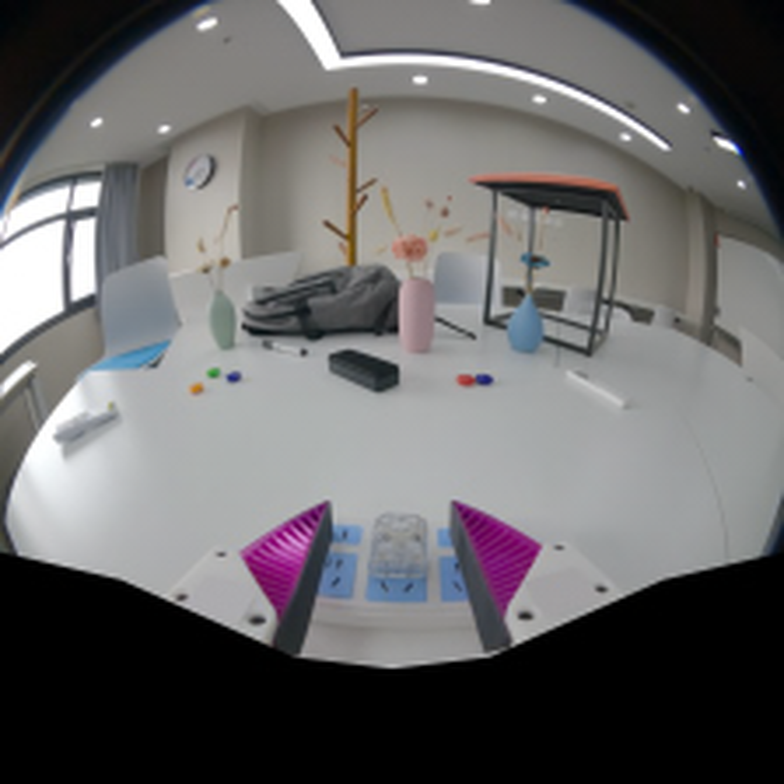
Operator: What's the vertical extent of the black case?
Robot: I'd say 0.033 meters.
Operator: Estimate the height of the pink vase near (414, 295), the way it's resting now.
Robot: It's 0.147 meters tall.
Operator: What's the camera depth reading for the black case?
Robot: Its depth is about 0.476 meters.
